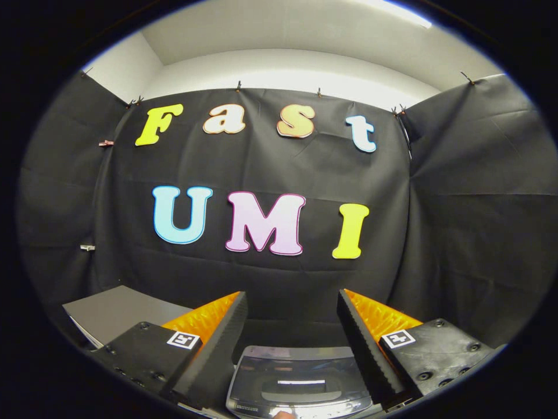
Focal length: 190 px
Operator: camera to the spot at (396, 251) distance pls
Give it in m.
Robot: 0.845 metres
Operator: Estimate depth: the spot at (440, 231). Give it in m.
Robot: 0.631 metres
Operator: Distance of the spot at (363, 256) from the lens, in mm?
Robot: 850 millimetres
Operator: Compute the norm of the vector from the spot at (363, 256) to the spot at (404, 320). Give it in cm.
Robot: 87.3 centimetres
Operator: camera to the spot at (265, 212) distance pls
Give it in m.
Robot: 0.857 metres
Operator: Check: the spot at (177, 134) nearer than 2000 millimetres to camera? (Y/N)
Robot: Y
